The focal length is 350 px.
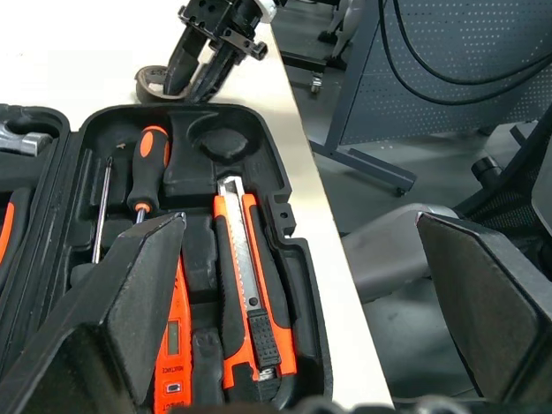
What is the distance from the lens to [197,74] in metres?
0.300

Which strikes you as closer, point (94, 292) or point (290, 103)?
point (94, 292)

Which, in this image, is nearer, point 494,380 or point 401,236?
point 494,380

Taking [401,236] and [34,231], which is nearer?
[34,231]

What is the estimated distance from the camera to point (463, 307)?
0.260 ft

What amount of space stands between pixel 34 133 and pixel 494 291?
0.293 meters

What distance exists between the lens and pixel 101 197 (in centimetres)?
22.3

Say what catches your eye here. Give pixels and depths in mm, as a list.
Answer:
- small tester screwdriver (172, 348): 166 mm
- utility knife (243, 277): 198 mm

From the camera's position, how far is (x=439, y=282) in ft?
0.297

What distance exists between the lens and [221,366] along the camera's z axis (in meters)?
0.167

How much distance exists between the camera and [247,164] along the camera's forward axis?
10.03 inches

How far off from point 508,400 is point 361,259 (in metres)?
0.380

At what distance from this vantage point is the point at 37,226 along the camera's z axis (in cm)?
19.4

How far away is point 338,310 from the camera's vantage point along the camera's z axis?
0.209 metres

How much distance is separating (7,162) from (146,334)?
0.221 metres

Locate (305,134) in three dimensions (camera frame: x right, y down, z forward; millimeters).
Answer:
(26, -65, 316)

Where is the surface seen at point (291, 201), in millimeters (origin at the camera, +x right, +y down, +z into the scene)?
(12, -4, 258)

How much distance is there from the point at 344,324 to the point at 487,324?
14.1 centimetres
